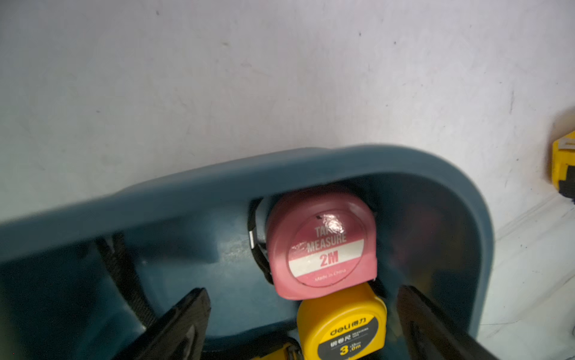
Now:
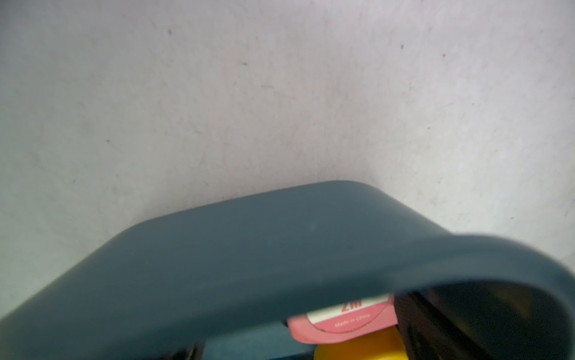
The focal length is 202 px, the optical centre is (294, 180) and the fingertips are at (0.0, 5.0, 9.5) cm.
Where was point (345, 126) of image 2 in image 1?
[316, 102]
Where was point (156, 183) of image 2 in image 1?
[144, 153]
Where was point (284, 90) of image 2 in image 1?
[261, 68]
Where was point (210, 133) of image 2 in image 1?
[195, 106]
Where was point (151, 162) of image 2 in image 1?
[139, 133]
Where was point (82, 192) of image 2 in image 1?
[73, 160]
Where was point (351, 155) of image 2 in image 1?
[322, 128]
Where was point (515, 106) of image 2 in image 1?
[456, 88]
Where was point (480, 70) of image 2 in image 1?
[425, 56]
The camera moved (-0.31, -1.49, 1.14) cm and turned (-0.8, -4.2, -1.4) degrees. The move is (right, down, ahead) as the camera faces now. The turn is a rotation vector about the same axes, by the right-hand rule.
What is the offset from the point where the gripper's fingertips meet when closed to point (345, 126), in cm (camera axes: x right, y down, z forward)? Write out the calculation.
Same point in image 1: (316, 102)
Lens distortion: small
Without the rotation = (316, 102) rotated by (0.8, 4.2, 1.4) degrees = (333, 99)
Disparity in y = 99 - 126 = -27 px
Pixels from centre = 99 - 180 = -81 px
Depth = (focal length * move down - pixels from centre * move ahead) / disparity = (202 * (-1.49) - (-81) * 1.14) / (-27) = (-300.98 - (-92.34)) / (-27) = -208.64 / (-27) = 7.7 cm
Right of the camera: about 2.0 cm
Down from the camera: about -1.9 cm
From the fingertips = (right, down, depth) - fingertips = (2.0, -1.9, 7.7) - (0.0, 5.0, 9.5) = (2.0, -6.9, -1.8) cm
If I closed now, would that point be between the fingertips? no
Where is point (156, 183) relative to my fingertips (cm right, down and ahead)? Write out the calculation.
Same point in image 1: (144, 153)
Lens distortion: small
Without the rotation = (144, 153) rotated by (0.8, 4.2, 1.4) degrees = (166, 148)
Disparity in y = 148 - 183 = -35 px
Pixels from centre = 148 - 180 = -32 px
Depth = (focal length * move down - pixels from centre * move ahead) / disparity = (202 * (-1.49) - (-32) * 1.14) / (-35) = (-300.98 - (-36.48)) / (-35) = -264.5 / (-35) = 7.6 cm
Right of the camera = (x - centre x) * depth / focal length = (156 - 294) * 7.6 / 202 = -5.2 cm
Down from the camera = (y - centre y) * depth / focal length = (183 - 180) * 7.6 / 202 = 0.1 cm
From the fingertips = (right, down, depth) - fingertips = (-5.2, 0.1, 7.6) - (0.0, 5.0, 9.5) = (-5.2, -4.9, -1.9) cm
If I closed now, would that point be between the fingertips? no
